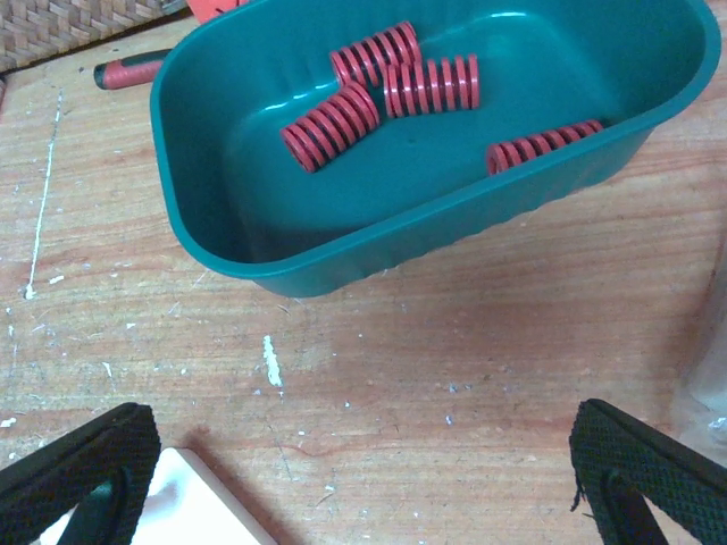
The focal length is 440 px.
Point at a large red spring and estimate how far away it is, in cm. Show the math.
Position in the image: (361, 63)
Opposite edges: (337, 76), (417, 41)
Span in pixels = √((417 − 337)² + (76 − 41)²) = 87 px
Physical span ≈ 5.1 cm
Distance = focal length × physical span / span in pixels = 440 × 5.1 / 87 = 25.8 cm
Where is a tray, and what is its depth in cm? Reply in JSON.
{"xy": [625, 63], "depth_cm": 22.6}
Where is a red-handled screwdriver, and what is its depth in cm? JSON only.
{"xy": [132, 70], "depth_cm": 31.6}
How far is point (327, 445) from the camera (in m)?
0.21
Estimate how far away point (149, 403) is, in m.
0.23
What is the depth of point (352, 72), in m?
0.26
